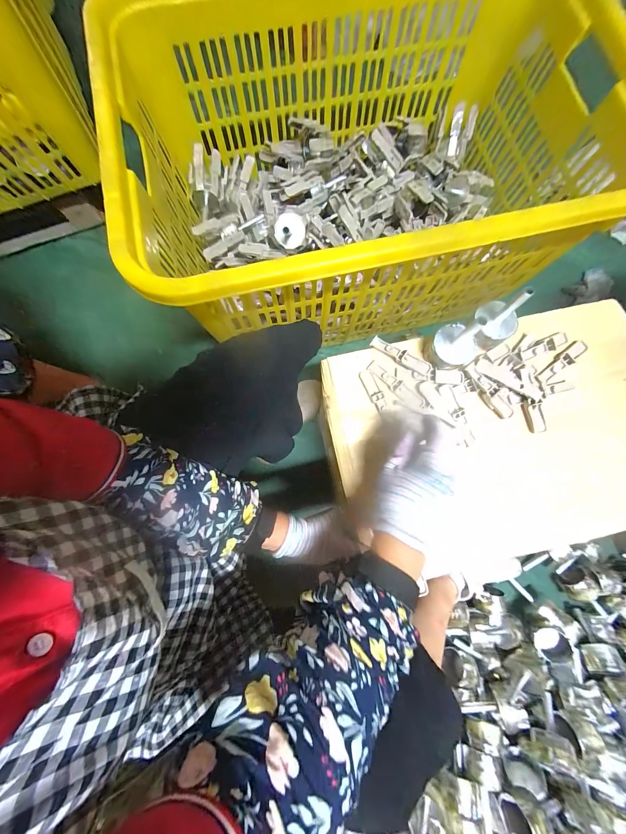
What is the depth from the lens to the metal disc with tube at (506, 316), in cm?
40.2
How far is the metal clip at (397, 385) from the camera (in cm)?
43.2
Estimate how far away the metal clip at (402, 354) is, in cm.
43.8
